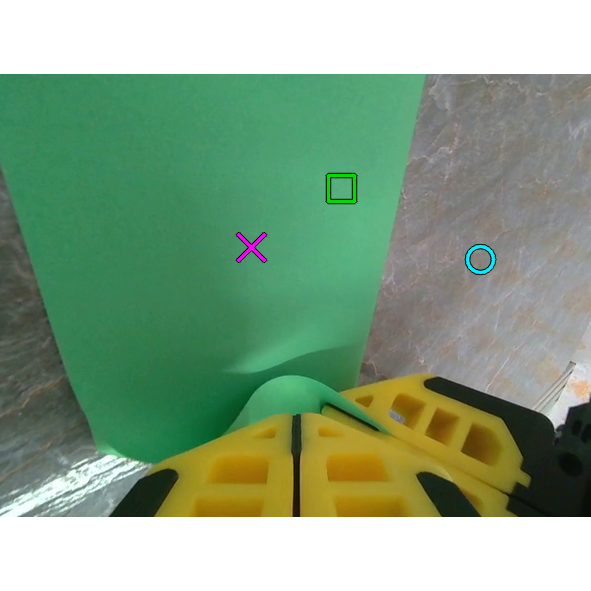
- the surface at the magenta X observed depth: 91 mm
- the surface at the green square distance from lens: 101 mm
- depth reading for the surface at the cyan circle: 181 mm
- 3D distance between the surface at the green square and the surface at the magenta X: 32 mm
